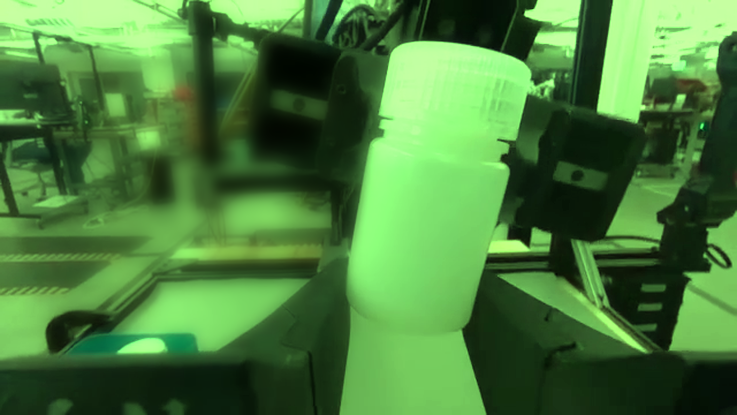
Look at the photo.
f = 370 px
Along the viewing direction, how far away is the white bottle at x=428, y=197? 7.2 cm
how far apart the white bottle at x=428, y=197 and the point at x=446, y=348 44.9 cm
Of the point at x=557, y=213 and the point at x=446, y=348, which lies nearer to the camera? The point at x=557, y=213
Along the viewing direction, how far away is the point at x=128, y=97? 415.8 cm
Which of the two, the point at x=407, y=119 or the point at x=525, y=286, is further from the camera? The point at x=525, y=286
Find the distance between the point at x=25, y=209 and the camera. 351.4 cm
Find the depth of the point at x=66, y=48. 411.9 cm
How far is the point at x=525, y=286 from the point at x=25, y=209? 457.9 cm
